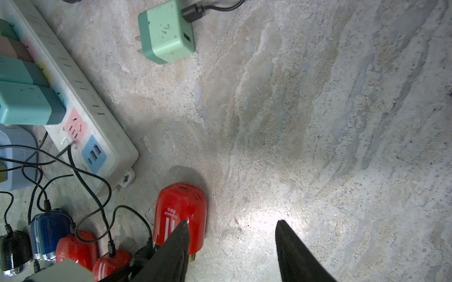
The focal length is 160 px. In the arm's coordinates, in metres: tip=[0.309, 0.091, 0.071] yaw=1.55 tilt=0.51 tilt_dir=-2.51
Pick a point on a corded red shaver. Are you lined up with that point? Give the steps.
Corded red shaver: pixel (181, 201)
Where the gripper would land: (252, 189)
Gap right in the picture ≈ -0.065 m
Gap up in the picture ≈ -0.010 m
Picture right, in the arm's axes = (cos(yaw), sin(yaw)) = (cos(1.55), sin(1.55)) = (0.021, 1.000)
Picture up, in the arm's axes = (-sin(yaw), cos(yaw)) = (-1.000, 0.021)
Move = gap right × picture right + gap up × picture up = -0.065 × (0.021, 1.000) + (-0.010) × (-1.000, 0.021) = (0.009, -0.065) m
Target = tip + move = (0.309, 0.091) + (0.009, -0.065) = (0.318, 0.026) m
Length of the move = √(0.009² + (-0.065)²) = 0.066 m
Lined up (within 0.02 m)? 0.066 ≥ 0.02, so no
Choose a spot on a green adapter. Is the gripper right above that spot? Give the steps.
Green adapter: pixel (165, 30)
Where the gripper would land: (252, 189)
Gap right in the picture ≈ -0.080 m
Gap up in the picture ≈ 0.141 m
Picture right, in the arm's axes = (cos(yaw), sin(yaw)) = (cos(1.55), sin(1.55)) = (0.021, 1.000)
Picture up, in the arm's axes = (-sin(yaw), cos(yaw)) = (-1.000, 0.021)
Move = gap right × picture right + gap up × picture up = -0.080 × (0.021, 1.000) + 0.141 × (-1.000, 0.021) = (-0.143, -0.077) m
Target = tip + move = (0.309, 0.091) + (-0.143, -0.077) = (0.166, 0.014) m
Length of the move = √((-0.143)² + (-0.077)²) = 0.162 m
Lined up (within 0.02 m)? 0.162 ≥ 0.02, so no
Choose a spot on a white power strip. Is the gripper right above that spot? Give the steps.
White power strip: pixel (104, 150)
Where the gripper would land: (252, 189)
Gap right in the picture ≈ -0.166 m
Gap up in the picture ≈ 0.032 m
Picture right, in the arm's axes = (cos(yaw), sin(yaw)) = (cos(1.55), sin(1.55)) = (0.021, 1.000)
Picture up, in the arm's axes = (-sin(yaw), cos(yaw)) = (-1.000, 0.021)
Move = gap right × picture right + gap up × picture up = -0.166 × (0.021, 1.000) + 0.032 × (-1.000, 0.021) = (-0.035, -0.165) m
Target = tip + move = (0.309, 0.091) + (-0.035, -0.165) = (0.274, -0.074) m
Length of the move = √((-0.035)² + (-0.165)²) = 0.169 m
Lined up (within 0.02 m)? 0.169 ≥ 0.02, so no
